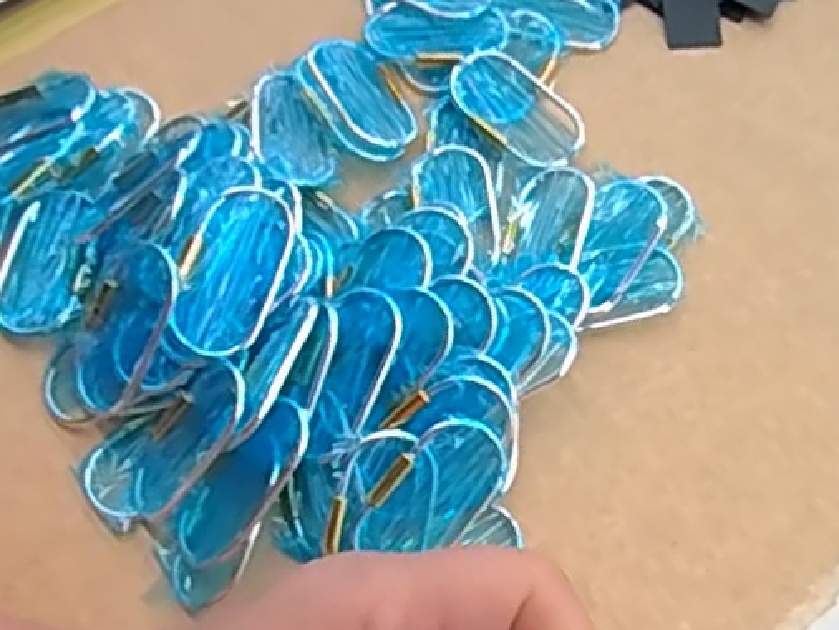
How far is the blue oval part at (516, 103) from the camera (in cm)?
39.8
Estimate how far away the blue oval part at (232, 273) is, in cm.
32.8
